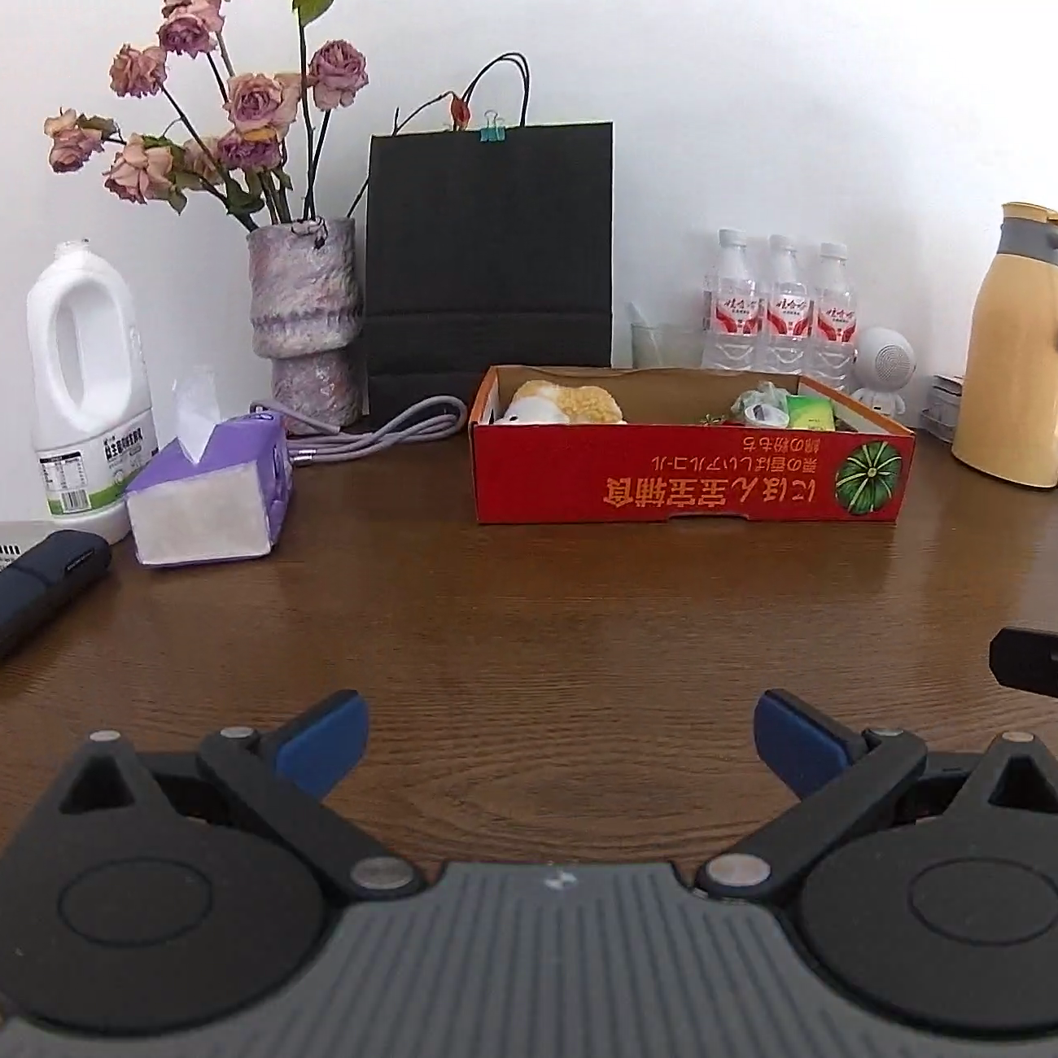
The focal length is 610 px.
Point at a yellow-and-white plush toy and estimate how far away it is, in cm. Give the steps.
Pixel: (539, 402)
Edges: (510, 402), (616, 402)
Size in pixels = 616 - 510 = 106 px
Real size ≈ 9.9 cm
Distance from the camera = focal length × real size / size in pixels = 610 × 9.9 / 106 = 57.0 cm
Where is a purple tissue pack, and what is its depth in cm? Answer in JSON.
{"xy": [219, 509], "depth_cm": 34.1}
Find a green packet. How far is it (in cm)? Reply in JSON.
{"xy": [810, 413], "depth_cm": 51.6}
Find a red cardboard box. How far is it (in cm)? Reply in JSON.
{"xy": [653, 468], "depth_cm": 39.6}
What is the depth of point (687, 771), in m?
0.216
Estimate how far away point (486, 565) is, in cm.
36.2
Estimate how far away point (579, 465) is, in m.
0.392
